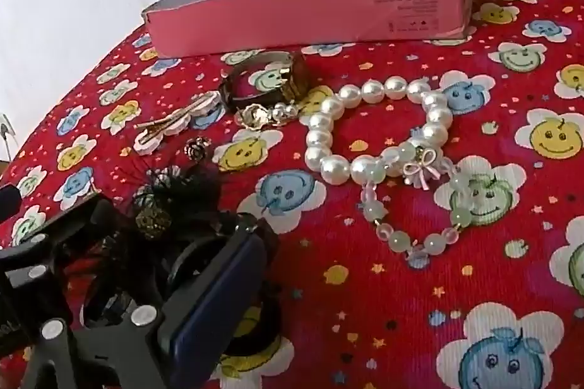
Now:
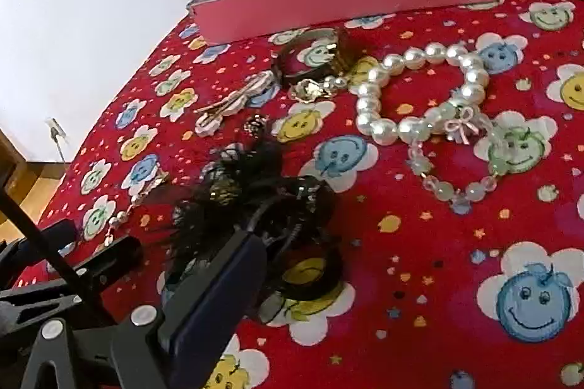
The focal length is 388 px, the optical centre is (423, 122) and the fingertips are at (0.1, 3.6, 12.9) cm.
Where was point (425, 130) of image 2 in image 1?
[380, 171]
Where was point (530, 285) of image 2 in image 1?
[497, 351]
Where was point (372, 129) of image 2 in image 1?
[321, 166]
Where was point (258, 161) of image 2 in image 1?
[193, 191]
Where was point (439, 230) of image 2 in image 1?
[392, 285]
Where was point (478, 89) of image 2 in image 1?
[440, 130]
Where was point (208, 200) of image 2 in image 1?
[134, 230]
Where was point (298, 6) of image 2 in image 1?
[255, 25]
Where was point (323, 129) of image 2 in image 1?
[268, 160]
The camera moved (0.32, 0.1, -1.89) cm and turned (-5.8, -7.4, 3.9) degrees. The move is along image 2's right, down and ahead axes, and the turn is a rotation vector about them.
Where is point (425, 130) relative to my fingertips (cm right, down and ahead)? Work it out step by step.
In image 1: (380, 171)
Lens distortion: small
Corrected for the turn = (380, 171) rotated by (5.8, 7.4, -3.9) degrees = (432, 132)
Shift in x = 432 - 425 = 7 px, too small to triangulate
Estimated depth: about 18.1 cm
Right of the camera = (x - centre x) * depth / focal length = (425 - 423) * 18.1 / 388 = 0.1 cm
Down from the camera = (y - centre y) * depth / focal length = (130 - 122) * 18.1 / 388 = 0.4 cm
From the fingertips = (right, down, depth) - fingertips = (0.1, 0.4, 18.1) - (0.1, 3.6, 12.9) = (0.0, -3.2, 5.2) cm
If I closed now, would that point be between the fingertips? no
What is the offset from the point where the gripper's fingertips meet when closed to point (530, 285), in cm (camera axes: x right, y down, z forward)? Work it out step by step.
In image 1: (497, 351)
Lens distortion: significant, but it mostly cancels in the depth
Corrected for the turn = (497, 351) rotated by (5.8, 7.4, -3.9) degrees = (559, 301)
Shift in x = 559 - 530 = 29 px
Pixels from centre = 559 - 423 = 136 px
Depth = (focal length * move right - pixels from centre * move ahead) / shift = (388 * 0.32 - 136 * (-1.89)) / 29 = (124.16 - (-257.04)) / 29 = 381.2 / 29 = 13.1 cm
Right of the camera: about 4.0 cm
Down from the camera: about 6.0 cm
From the fingertips = (right, down, depth) - fingertips = (4.0, 6.0, 13.1) - (0.1, 3.6, 12.9) = (3.9, 2.4, 0.2) cm
If I closed now, would that point be between the fingertips? no
